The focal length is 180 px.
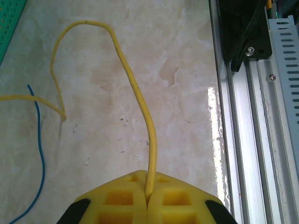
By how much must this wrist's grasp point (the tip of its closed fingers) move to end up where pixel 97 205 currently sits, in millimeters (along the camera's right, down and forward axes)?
(-17, -3, -33)

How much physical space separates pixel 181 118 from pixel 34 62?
255 mm

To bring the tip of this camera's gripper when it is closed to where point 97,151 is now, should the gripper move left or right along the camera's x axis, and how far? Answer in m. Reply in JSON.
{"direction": "left", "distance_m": 0.072}

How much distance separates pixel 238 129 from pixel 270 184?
0.267 ft

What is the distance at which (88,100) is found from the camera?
0.281 metres

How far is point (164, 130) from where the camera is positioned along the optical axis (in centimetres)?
26.5

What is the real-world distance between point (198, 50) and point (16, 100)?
0.977 ft

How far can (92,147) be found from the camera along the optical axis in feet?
0.870

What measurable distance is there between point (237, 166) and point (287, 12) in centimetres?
26.4

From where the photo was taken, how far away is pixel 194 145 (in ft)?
0.847

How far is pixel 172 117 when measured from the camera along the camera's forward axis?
268mm

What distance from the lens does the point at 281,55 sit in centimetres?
27.9

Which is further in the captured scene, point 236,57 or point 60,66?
point 60,66

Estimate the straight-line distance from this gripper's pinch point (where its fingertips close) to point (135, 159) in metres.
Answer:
0.168

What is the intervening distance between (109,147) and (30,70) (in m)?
0.183

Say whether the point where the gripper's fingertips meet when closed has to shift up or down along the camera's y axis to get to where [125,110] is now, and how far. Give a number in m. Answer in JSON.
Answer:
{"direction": "up", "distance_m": 0.040}

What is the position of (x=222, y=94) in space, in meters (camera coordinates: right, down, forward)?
(0.113, -0.028, 0.271)

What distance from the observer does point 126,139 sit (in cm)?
26.5

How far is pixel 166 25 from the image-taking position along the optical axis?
0.990ft

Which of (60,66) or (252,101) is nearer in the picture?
(252,101)

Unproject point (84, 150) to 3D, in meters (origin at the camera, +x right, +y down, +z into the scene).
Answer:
(-0.090, 0.053, 0.265)

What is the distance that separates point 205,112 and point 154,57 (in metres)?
0.115

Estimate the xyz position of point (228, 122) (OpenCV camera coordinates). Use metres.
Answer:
(0.119, 0.013, 0.262)

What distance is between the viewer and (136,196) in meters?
0.068
